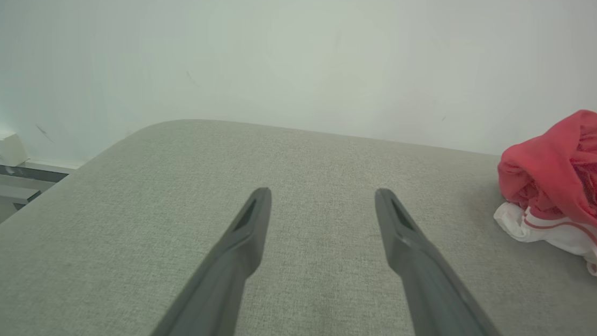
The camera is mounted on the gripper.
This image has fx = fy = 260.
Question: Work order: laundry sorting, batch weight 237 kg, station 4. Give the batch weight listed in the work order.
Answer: 237 kg

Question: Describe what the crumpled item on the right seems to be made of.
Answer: It seems to be made of soft fabric.

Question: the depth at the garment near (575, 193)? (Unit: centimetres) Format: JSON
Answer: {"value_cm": 17}

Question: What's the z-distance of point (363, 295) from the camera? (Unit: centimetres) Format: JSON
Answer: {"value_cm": 18}

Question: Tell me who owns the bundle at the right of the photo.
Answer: can't tell from the photo

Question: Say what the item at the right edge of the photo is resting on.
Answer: a grey surface

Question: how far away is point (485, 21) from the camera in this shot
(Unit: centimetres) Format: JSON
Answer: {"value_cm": 46}

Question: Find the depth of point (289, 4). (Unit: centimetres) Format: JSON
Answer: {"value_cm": 49}

